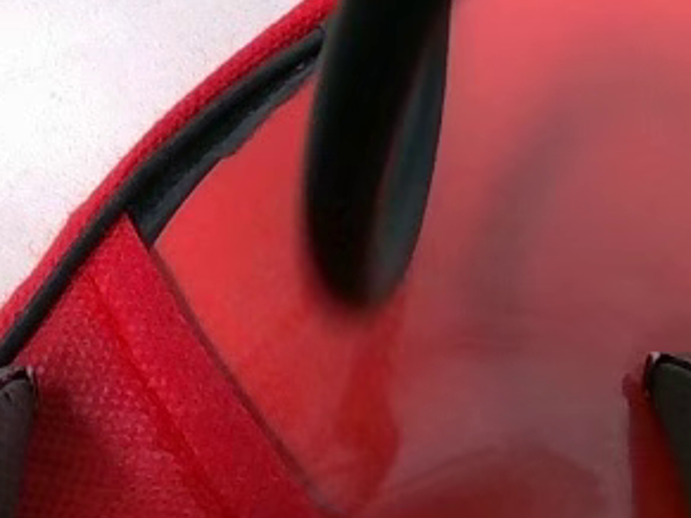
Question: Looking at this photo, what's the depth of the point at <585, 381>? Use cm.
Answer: 10.3

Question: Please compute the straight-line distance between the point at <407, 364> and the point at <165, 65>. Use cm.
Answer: 6.3

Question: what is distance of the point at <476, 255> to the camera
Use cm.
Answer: 10.9

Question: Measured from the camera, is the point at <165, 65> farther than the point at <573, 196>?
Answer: Yes

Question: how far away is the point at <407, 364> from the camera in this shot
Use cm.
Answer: 10.3

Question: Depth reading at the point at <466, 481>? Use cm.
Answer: 9.8

